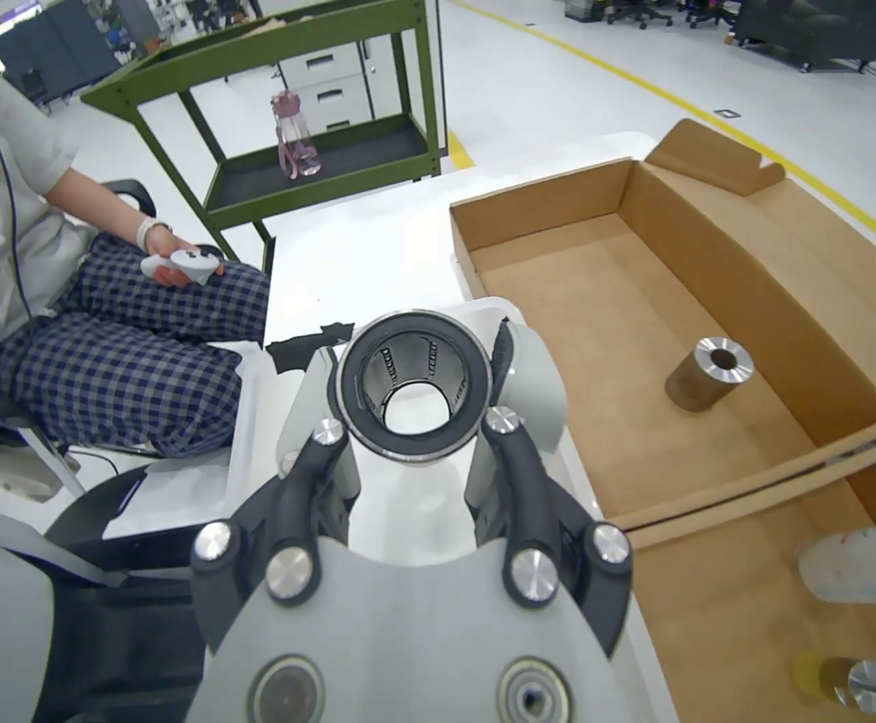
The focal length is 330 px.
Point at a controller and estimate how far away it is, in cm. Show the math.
Position in the image: (196, 264)
Edges: (143, 259), (215, 270)
Size in the image = √((215 - 143)² + (270 - 259)²) = 73 px
Real size ≈ 12.1 cm
Distance = focal length × real size / size in the image = 330 × 12.1 / 73 = 54.7 cm
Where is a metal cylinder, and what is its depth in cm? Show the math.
Position in the image: (719, 365)
Edges: (678, 405), (739, 344)
Size in the image = √((739 - 678)² + (405 - 344)²) = 86 px
Real size ≈ 6.1 cm
Distance = focal length × real size / size in the image = 330 × 6.1 / 86 = 23.4 cm
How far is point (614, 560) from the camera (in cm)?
6.4
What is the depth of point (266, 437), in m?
0.24
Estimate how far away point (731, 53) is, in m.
2.27
